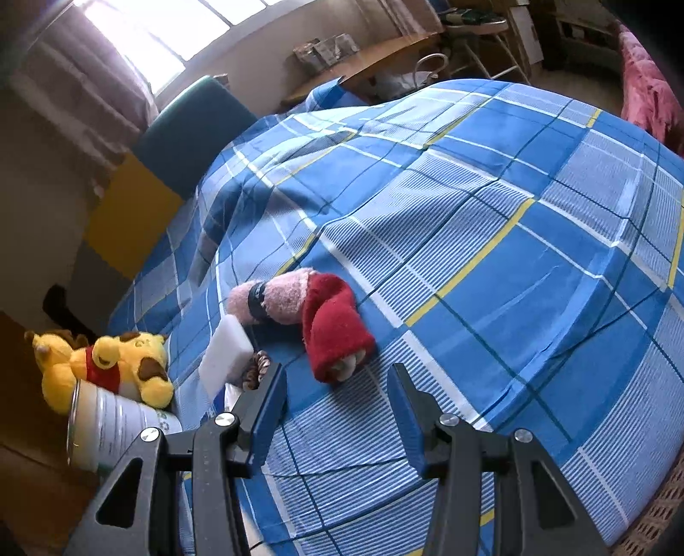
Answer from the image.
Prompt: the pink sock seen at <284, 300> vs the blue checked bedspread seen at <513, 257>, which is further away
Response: the pink sock

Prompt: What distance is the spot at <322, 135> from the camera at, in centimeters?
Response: 41 centimeters

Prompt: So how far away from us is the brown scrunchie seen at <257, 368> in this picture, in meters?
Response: 0.25 meters

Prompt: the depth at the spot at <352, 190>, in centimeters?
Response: 32 centimeters

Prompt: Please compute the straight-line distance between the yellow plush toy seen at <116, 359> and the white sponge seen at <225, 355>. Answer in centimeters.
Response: 19 centimeters

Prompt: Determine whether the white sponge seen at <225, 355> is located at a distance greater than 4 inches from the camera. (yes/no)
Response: yes

